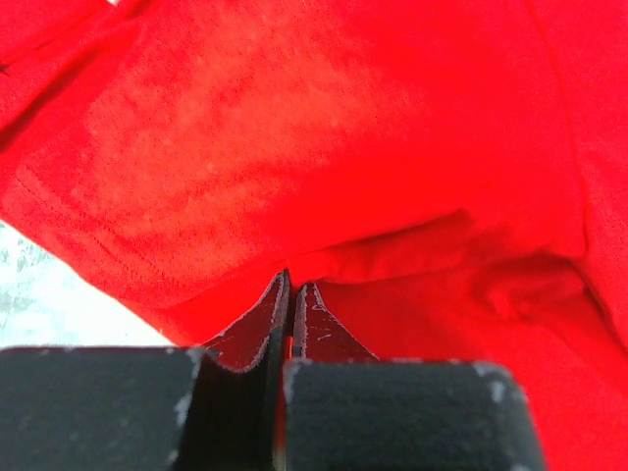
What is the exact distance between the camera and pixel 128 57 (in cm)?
15.1

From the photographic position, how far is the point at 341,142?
152 mm

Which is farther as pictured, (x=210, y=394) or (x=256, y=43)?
(x=256, y=43)

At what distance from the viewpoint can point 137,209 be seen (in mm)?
162

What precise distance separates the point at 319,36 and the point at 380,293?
108 millimetres

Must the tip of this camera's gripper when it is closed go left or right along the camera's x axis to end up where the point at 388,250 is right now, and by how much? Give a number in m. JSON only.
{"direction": "right", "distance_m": 0.037}

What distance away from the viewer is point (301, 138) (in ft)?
0.50

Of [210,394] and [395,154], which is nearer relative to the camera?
[210,394]

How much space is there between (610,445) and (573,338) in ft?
0.16

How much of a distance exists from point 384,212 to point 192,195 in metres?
0.08

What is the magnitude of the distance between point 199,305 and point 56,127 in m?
0.10

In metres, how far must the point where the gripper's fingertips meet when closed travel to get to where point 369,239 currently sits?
0.04

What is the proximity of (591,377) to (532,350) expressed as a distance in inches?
1.09

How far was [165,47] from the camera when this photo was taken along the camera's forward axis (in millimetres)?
150

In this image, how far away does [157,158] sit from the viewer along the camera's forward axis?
160 millimetres

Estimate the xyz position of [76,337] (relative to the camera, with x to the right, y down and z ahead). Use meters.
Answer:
(-0.111, 0.046, 0.178)

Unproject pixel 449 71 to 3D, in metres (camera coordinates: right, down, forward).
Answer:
(0.053, -0.065, 0.147)

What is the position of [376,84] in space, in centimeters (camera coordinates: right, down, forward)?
(2.5, -6.0, 14.9)

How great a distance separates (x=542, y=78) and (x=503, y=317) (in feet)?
0.32

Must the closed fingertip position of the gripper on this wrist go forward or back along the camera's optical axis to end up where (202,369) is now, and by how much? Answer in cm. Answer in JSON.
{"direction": "back", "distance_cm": 11.1}

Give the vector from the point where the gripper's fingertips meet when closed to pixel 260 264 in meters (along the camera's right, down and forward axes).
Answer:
(-0.016, -0.007, 0.011)

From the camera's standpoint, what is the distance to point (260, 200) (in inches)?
6.21

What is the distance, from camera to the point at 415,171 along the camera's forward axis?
151mm

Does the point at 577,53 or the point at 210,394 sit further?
the point at 577,53

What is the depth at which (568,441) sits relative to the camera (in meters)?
0.17
